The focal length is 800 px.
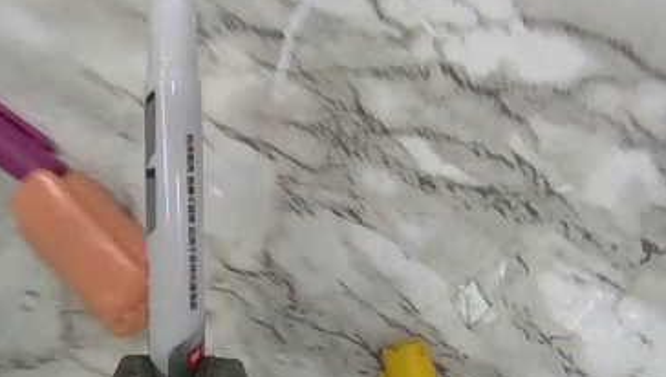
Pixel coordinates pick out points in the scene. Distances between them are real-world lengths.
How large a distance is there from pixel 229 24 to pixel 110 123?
1.58 inches

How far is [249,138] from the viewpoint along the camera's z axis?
0.674 feet

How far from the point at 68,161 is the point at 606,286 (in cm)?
13.9

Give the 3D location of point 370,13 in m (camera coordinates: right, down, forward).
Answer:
(0.008, -0.043, 0.207)

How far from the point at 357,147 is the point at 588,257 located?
0.062m

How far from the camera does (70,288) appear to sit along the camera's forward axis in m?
0.190

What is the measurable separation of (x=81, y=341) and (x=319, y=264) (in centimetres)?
6.6

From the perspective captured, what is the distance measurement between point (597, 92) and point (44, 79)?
0.459 feet

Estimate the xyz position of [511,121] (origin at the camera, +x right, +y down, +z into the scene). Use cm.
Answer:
(4.2, -1.6, 20.4)

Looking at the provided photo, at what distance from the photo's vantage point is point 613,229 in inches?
7.91

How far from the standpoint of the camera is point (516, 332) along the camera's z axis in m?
0.199

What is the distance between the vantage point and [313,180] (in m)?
0.204

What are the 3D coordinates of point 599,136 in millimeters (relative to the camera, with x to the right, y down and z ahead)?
(63, -12, 203)

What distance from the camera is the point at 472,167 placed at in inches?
8.00

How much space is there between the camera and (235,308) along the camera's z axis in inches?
7.92

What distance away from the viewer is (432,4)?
0.680 ft

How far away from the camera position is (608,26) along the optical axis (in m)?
0.206

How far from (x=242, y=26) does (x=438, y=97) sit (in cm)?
5.3
